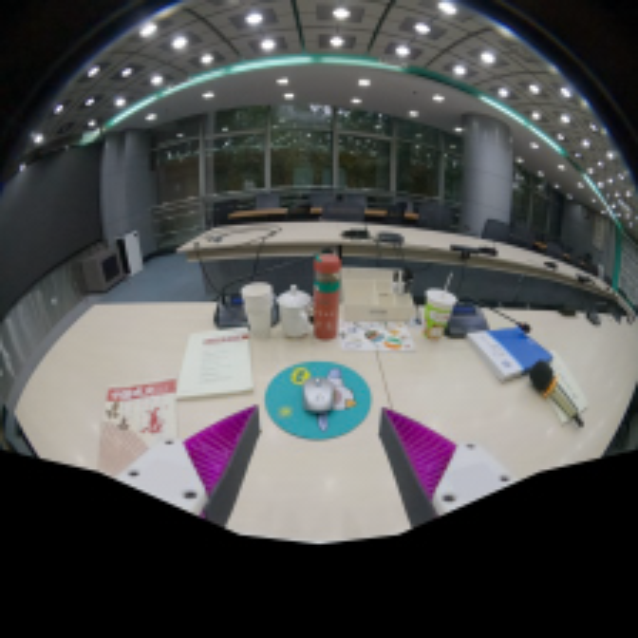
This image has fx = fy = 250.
Pixel [511, 257] lies at roughly 178 centimetres from the camera.
Looking through the camera, pixel [391, 482] is about 33 centimetres away.
Measured from the camera, pixel [400, 254] is 172 centimetres away.
Between pixel [377, 115] and pixel [462, 363], the one that lies farther from the camera is pixel [377, 115].
Pixel [400, 254] lies at a distance from pixel [115, 360] of about 179 centimetres.
Seen from the camera, pixel [115, 360] lies at a depth of 55 centimetres.
From the viewpoint of this photo, pixel [331, 135] is 414 centimetres away.
